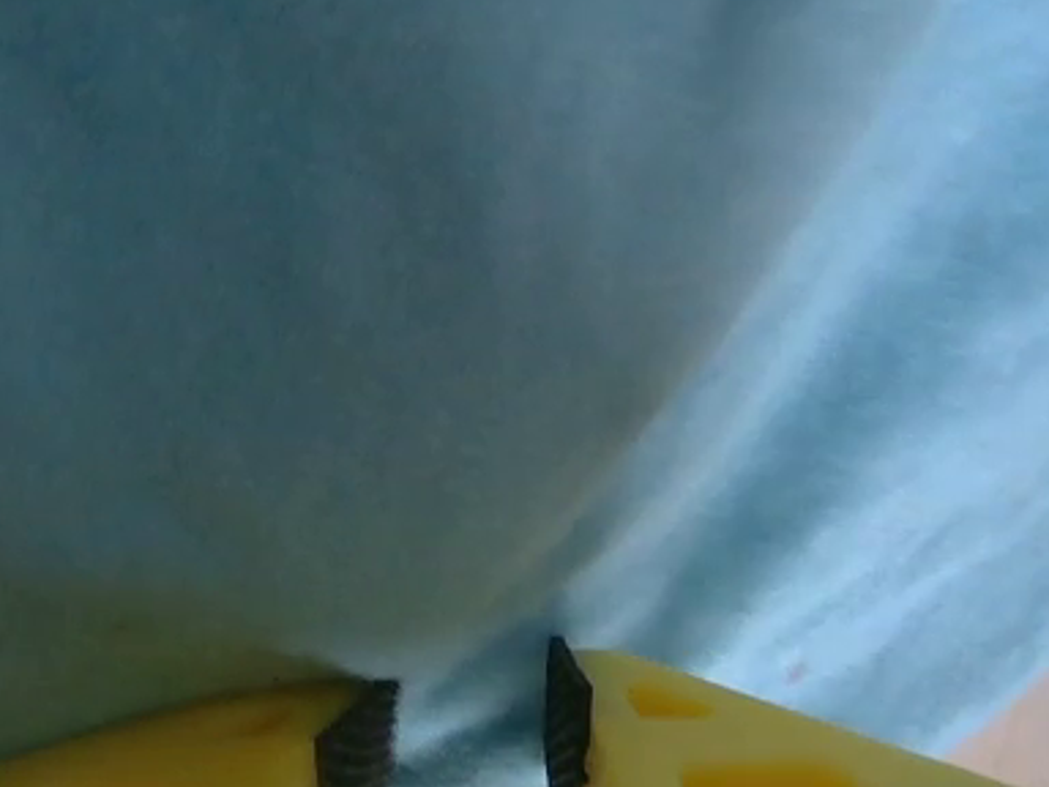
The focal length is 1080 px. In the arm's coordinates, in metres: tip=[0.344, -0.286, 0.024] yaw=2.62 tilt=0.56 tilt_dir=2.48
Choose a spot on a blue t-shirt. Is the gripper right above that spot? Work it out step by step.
Blue t-shirt: at (230, 146)
Where the gripper would land: (437, 701)
Offset right in the image ≈ -0.013 m
Offset up in the image ≈ 0.055 m
Image right, in the arm's axes = (cos(yaw), sin(yaw)) = (cos(2.62), sin(2.62)) = (-0.867, 0.498)
Image up, in the arm's axes = (-sin(yaw), cos(yaw)) = (-0.498, -0.867)
Move = offset right · image right + offset up · image up = -0.013 · (-0.867, 0.498) + 0.055 · (-0.498, -0.867) = (-0.016, -0.054) m
Goal = tip + move = (0.344, -0.286) + (-0.016, -0.054) = (0.328, -0.340) m
Length of the move = √((-0.016)² + (-0.054)²) = 0.056 m
Lined up (within 0.02 m)? 0.056 ≥ 0.02, so no
